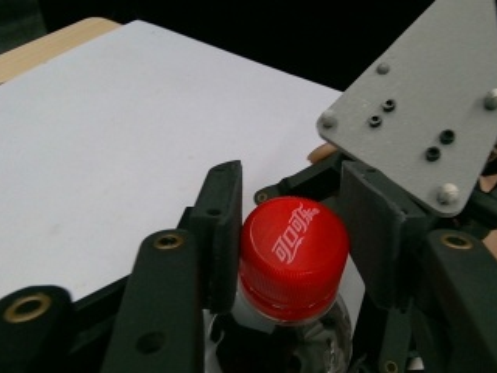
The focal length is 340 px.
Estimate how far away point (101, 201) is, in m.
0.336
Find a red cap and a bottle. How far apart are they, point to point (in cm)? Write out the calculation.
Red cap: at (294, 237), depth ≈ 10.2 cm
Bottle: at (283, 333), depth ≈ 11.5 cm
Offset across the image ≈ 3.5 cm
Depth offset = 11.5 − 10.2 = 1.3 cm
Straight-line distance = √(offset across the image² + depth offset²) = √(3.5² + 1.3²) = 3.7 cm
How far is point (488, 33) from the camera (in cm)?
10.7
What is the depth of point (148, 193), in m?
0.351
